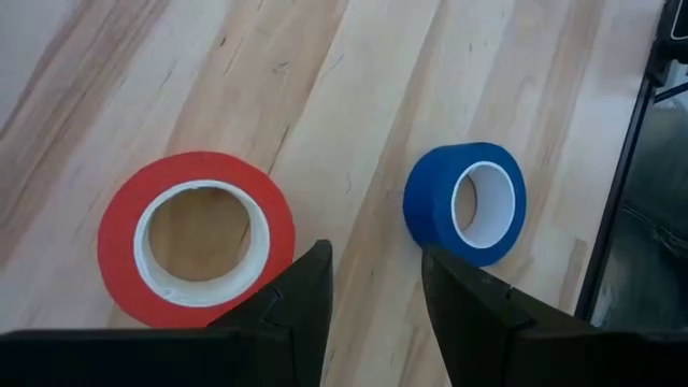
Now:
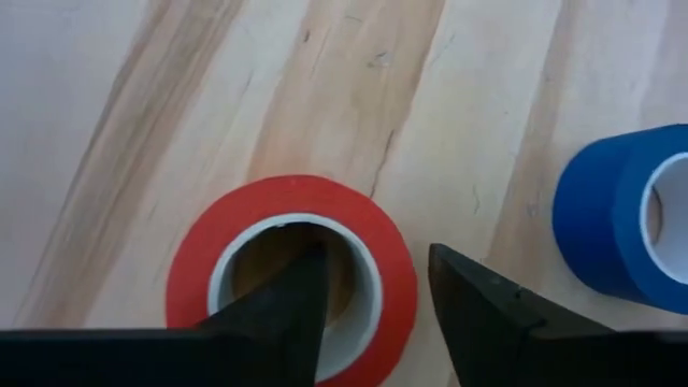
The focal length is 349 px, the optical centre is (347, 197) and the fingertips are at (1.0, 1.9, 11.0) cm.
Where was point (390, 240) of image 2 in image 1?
[280, 207]
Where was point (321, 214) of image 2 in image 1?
[228, 182]
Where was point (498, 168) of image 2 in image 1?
[366, 161]
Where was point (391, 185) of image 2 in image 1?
[285, 167]
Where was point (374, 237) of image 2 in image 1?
[267, 204]
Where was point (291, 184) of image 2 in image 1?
[204, 158]
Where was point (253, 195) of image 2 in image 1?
[171, 165]
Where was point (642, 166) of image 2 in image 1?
[455, 170]
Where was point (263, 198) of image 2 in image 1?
[180, 168]
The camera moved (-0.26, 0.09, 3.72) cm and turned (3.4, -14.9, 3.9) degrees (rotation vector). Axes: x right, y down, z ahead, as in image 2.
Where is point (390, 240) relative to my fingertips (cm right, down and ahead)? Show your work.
Same point in image 1: (280, 207)
Lens distortion: small
Corrected for the turn = (280, 207) rotated by (-3.4, 14.9, -3.9) degrees = (373, 229)
Parallax in x = 373 - 390 = -17 px
Pixels from centre = 373 - 347 = 26 px
Depth = (focal length * move right - pixels from centre * move ahead) / parallax = (349 * (-0.26) - 26 * 3.72) / (-17) = (-90.74 - 96.72) / (-17) = -187.46 / (-17) = 11.0 cm
Right of the camera = (x - centre x) * depth / focal length = (390 - 347) * 11.0 / 349 = 1.4 cm
Down from the camera = (y - centre y) * depth / focal length = (240 - 197) * 11.0 / 349 = 1.4 cm
From the fingertips = (right, down, depth) - fingertips = (1.4, 1.4, 11.0) - (1.0, 1.9, 11.0) = (0.4, -0.5, 0.0) cm
Would closing now pinch that exact spot? yes
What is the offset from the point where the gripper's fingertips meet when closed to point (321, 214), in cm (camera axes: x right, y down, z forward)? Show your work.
Same point in image 1: (228, 182)
Lens distortion: small
Corrected for the turn = (228, 182) rotated by (-3.4, 14.9, -3.9) degrees = (323, 208)
Parallax in y = 208 - 214 = -6 px, too small to triangulate
Depth by eye: about 10.4 cm
Right of the camera = (x - centre x) * depth / focal length = (321 - 347) * 10.4 / 349 = -0.8 cm
Down from the camera = (y - centre y) * depth / focal length = (214 - 197) * 10.4 / 349 = 0.5 cm
From the fingertips = (right, down, depth) - fingertips = (-0.8, 0.5, 10.4) - (1.0, 1.9, 11.0) = (-1.8, -1.4, -0.6) cm
Would closing now pinch that exact spot? maybe
